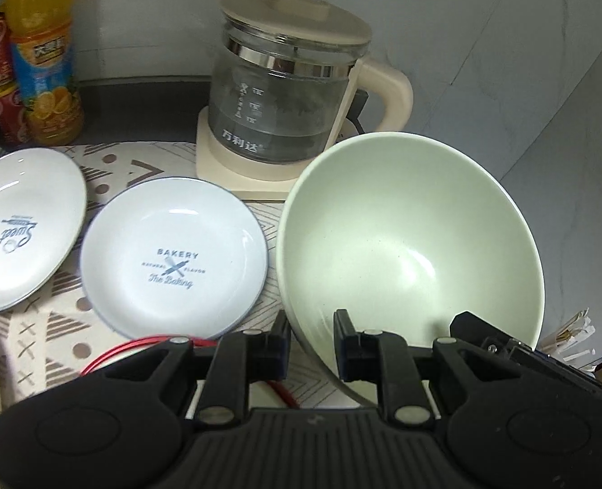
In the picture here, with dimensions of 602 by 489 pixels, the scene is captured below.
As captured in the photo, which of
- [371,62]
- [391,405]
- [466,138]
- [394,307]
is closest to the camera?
[391,405]

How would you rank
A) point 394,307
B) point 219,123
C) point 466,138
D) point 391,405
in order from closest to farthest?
point 391,405 < point 394,307 < point 219,123 < point 466,138

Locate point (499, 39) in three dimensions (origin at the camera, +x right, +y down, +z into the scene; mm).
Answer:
(351, -365, 436)

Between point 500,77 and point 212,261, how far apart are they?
62.6cm

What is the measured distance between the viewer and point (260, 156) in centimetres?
33.3

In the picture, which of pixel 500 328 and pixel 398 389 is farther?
pixel 500 328

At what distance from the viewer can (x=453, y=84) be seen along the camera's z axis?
20.66 inches

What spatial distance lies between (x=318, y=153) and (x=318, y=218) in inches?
7.90

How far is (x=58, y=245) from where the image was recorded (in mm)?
269

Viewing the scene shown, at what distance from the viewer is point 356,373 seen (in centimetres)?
10.4

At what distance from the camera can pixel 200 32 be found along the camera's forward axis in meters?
0.364

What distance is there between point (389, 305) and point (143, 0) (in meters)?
0.432

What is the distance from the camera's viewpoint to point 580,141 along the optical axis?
579 millimetres

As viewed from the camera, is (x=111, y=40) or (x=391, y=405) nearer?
(x=391, y=405)

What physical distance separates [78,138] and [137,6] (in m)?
0.186

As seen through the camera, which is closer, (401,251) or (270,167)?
(401,251)

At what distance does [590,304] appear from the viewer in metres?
0.583

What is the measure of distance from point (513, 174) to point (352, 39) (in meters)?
0.789

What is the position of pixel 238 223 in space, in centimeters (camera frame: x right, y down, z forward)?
(-6.1, -2.1, 32.7)

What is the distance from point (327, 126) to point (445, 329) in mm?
229

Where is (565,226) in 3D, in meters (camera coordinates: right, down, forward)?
(0.666, -0.041, 0.655)

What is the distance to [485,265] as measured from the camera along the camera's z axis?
184mm

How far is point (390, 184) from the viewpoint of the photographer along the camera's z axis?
0.626 feet
